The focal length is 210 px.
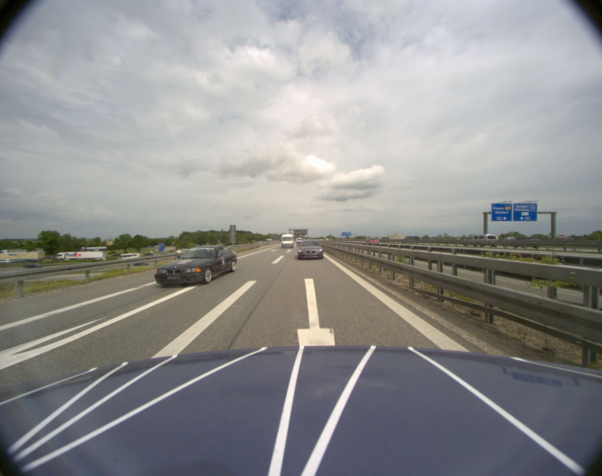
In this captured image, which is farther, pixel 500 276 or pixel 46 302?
pixel 46 302

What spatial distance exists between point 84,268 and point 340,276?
33.7 feet

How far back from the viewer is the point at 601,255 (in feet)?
48.9

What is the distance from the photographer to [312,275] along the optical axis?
31.4ft

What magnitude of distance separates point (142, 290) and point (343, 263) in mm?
10730

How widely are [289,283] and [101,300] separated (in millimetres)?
5706

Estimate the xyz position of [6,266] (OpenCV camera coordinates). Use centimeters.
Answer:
(-10216, 905, 7310)

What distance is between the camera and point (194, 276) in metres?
7.08

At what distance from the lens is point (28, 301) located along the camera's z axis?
6652mm

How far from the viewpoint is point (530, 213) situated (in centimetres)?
4669

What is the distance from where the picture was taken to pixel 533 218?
46713mm

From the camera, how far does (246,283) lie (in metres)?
8.07

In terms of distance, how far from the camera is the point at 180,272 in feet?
22.8

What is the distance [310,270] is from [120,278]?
9477 mm

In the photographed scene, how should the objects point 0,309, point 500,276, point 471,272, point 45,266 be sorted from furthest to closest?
point 45,266
point 0,309
point 471,272
point 500,276

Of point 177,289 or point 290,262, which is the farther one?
point 290,262

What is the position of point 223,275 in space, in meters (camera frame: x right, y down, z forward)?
(-3.82, 1.68, 10.19)

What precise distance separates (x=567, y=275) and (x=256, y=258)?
17117mm

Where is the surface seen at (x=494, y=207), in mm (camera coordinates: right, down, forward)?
(42460, -7199, 46628)

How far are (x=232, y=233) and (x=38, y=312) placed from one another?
24.5 m

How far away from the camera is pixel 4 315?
5131 mm

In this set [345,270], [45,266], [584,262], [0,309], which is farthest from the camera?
[45,266]

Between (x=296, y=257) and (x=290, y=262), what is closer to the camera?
(x=290, y=262)
